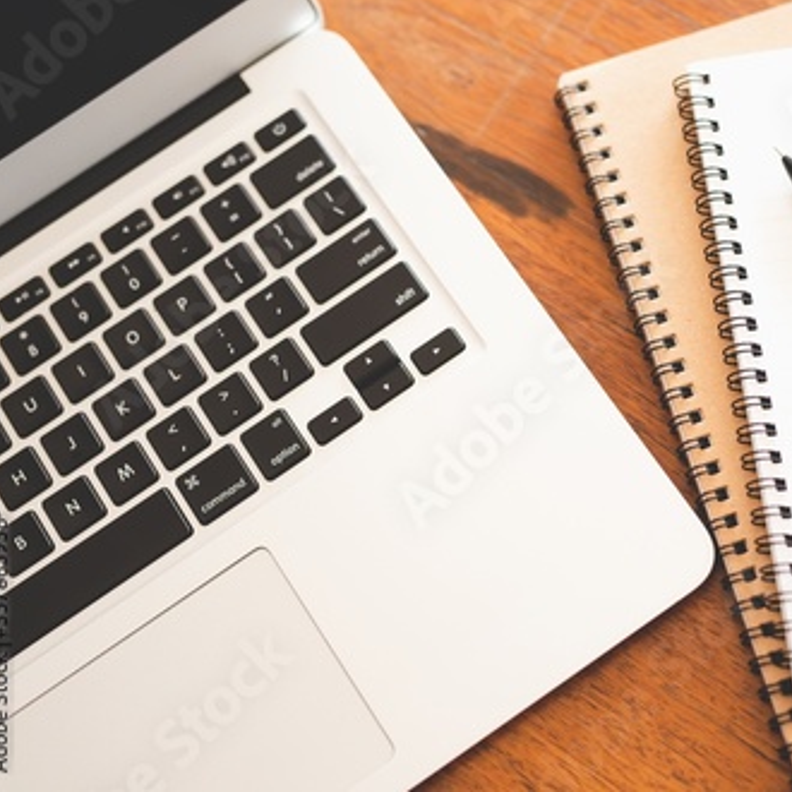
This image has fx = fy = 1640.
(1) What gripper opening do I need for the notebook spiral binding at (642, 298)? In inches, please. Use a full sentence.
Solution: The width across the notebook spiral binding at (642, 298) works out to 0.4 inches.
(2) Longest side of the keyboard key at (366, 313) — how long? In inches, please. Use a full sentence.
Solution: From one end to the other, the keyboard key at (366, 313) is roughly 1.6 inches.
(3) The notebook spiral binding at (642, 298) — depth? In inches, please. Use a full sentence.
Solution: The camera is separated from the notebook spiral binding at (642, 298) by 21.3 inches.
(4) The keyboard key at (366, 313) — depth? In inches, please. Use a full sentence.
Solution: Relative to the camera, the keyboard key at (366, 313) sits at a depth of 20.3 inches.
